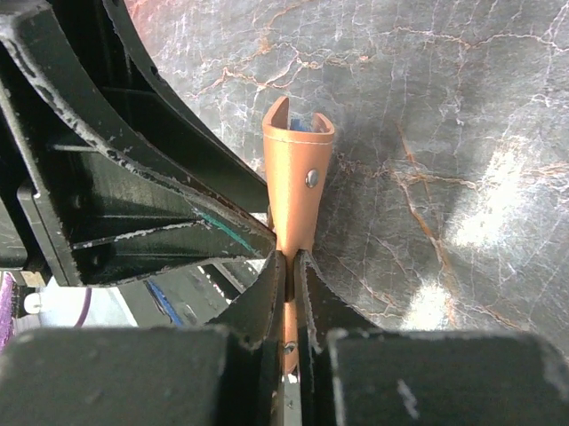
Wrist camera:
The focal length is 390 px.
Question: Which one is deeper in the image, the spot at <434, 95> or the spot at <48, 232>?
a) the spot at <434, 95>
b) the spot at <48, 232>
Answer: a

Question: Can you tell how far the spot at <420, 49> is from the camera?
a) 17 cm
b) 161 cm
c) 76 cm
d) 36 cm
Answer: a

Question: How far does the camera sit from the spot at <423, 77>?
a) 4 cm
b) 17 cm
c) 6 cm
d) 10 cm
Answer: b

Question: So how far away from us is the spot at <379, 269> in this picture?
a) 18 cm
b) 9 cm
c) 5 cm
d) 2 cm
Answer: a

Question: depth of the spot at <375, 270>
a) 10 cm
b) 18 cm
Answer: b

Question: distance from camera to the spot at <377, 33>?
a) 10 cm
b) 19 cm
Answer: b

